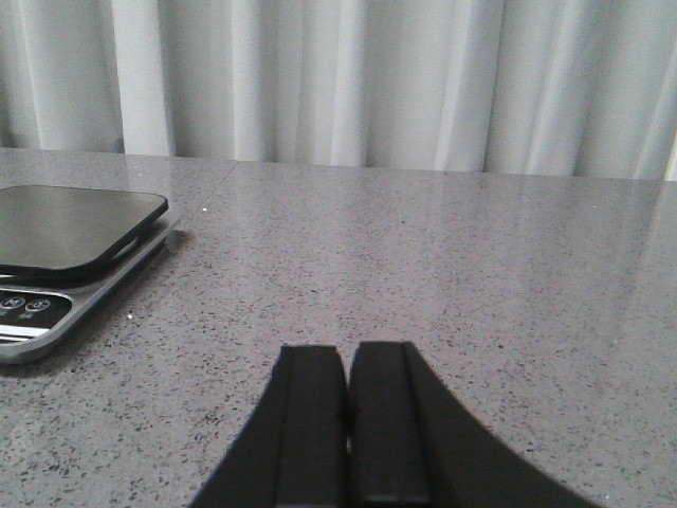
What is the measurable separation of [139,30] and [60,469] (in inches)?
22.47

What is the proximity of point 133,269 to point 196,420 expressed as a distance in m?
0.150

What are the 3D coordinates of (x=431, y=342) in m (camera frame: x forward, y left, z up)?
(0.307, -0.057, -0.059)

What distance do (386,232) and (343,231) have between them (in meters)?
0.040

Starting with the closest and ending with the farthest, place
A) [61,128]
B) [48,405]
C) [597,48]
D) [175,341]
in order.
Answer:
[48,405] → [175,341] → [597,48] → [61,128]

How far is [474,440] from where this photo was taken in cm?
7.3

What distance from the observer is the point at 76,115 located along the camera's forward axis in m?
0.699

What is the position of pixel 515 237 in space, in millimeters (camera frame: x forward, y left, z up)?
(475, -164, 4)

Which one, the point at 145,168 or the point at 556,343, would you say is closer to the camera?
the point at 556,343

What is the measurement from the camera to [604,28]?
2.117 ft

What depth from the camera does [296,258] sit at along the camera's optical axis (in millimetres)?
410

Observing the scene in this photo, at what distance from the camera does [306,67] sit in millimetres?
675

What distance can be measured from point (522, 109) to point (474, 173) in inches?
4.03

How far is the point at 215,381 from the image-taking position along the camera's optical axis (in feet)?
0.870

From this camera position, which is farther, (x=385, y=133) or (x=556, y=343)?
(x=385, y=133)

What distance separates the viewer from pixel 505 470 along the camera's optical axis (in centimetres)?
6.6

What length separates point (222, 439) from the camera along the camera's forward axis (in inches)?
9.01

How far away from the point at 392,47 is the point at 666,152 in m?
0.388

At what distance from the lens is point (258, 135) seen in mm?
692

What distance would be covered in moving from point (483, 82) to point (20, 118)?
622 mm

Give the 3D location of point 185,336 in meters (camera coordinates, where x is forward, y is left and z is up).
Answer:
(0.303, 0.087, -0.055)

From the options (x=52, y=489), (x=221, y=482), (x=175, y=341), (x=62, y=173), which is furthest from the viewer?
(x=62, y=173)

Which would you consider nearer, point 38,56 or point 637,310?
point 637,310
